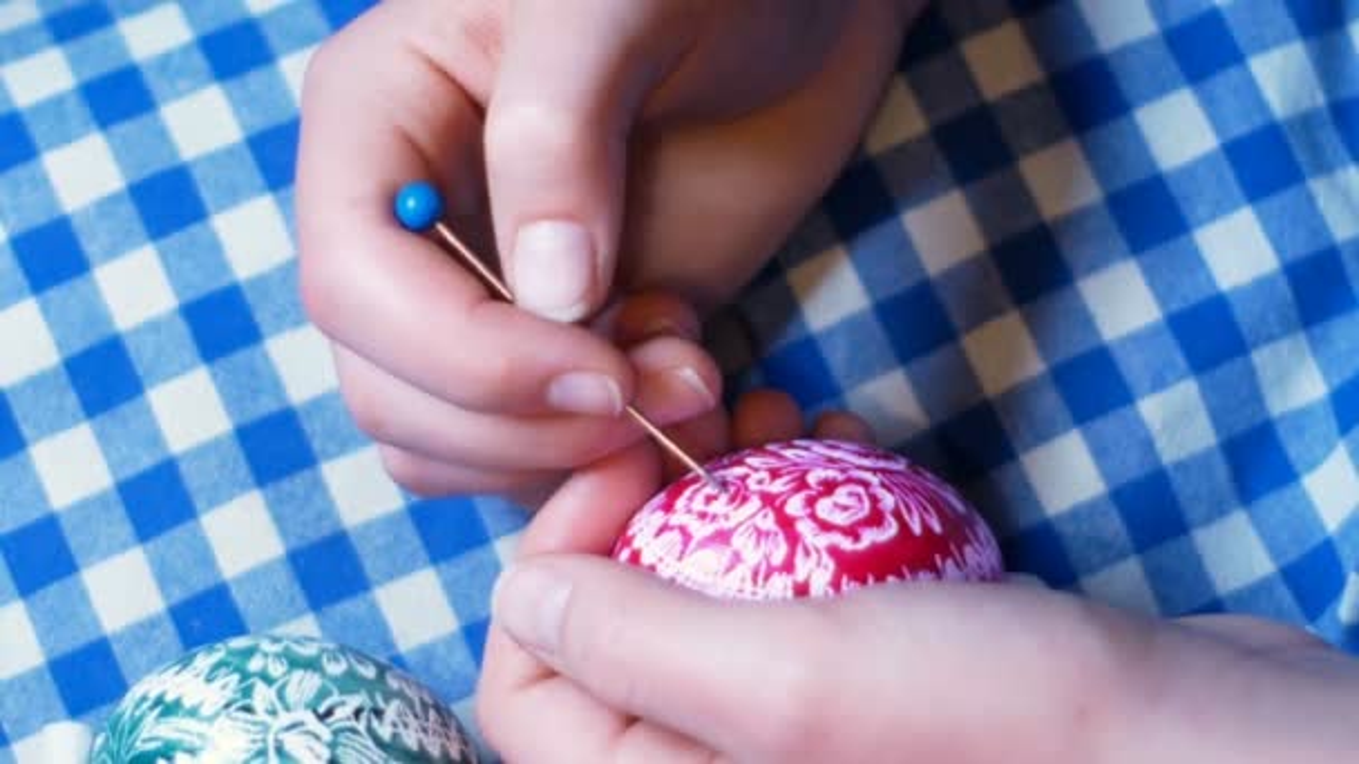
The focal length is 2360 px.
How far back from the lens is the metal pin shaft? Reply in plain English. I'd say 359 mm.
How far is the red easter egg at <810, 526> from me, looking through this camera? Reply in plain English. It's about 333 mm away.
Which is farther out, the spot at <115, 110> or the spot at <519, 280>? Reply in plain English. Farther: the spot at <115, 110>
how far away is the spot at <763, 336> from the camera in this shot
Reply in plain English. Somewhere near 423 mm.
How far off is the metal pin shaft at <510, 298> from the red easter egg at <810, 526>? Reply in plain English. Around 61 mm.
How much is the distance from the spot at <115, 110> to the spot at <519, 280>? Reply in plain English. Somewhere around 126 mm.
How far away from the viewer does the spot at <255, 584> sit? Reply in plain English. That's 416 mm.
